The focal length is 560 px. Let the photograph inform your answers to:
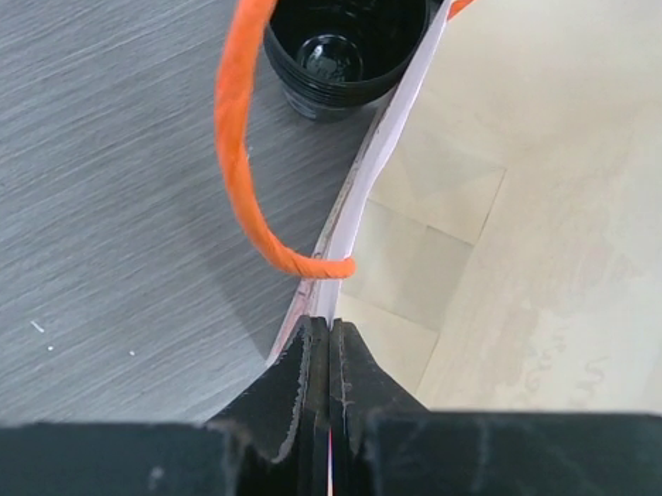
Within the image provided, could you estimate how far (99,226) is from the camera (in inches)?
15.62

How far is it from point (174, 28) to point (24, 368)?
10.41 inches

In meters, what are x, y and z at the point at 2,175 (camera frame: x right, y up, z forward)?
(-0.230, 0.051, 0.391)

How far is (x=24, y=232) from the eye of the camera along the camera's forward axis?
0.391m

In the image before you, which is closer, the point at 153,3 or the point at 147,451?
the point at 147,451

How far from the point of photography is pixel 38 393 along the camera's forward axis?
38.8 centimetres

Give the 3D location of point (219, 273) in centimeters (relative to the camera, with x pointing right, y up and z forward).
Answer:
(-8.1, -1.9, 40.5)

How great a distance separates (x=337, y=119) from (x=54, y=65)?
0.671 feet

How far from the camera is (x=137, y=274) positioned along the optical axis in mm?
398

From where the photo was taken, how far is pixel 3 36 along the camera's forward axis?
0.394 meters

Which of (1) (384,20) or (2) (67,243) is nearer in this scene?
(1) (384,20)

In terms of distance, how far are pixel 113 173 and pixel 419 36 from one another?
23.4cm

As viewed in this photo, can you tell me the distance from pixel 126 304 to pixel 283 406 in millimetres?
341

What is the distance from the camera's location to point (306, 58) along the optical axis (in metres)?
0.393

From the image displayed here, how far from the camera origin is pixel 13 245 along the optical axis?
39.0 cm

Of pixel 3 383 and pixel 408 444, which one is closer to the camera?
pixel 408 444

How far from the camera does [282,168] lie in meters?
0.412

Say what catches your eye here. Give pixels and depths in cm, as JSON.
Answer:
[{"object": "takeout coffee cup", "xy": [341, 13], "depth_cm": 36.1}]
